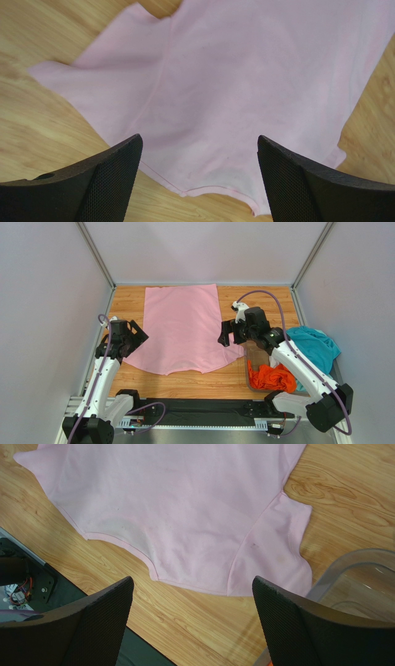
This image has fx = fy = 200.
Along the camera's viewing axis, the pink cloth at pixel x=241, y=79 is 321 millimeters out.
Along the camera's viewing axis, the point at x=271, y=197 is 119 millimeters out.
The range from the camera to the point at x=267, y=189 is 124 millimeters.
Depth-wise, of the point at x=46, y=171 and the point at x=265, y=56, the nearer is the point at x=46, y=171.
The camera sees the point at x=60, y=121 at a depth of 232 millimeters.
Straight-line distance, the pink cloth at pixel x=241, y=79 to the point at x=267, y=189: 223 millimeters.
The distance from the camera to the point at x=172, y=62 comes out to 271 millimeters.
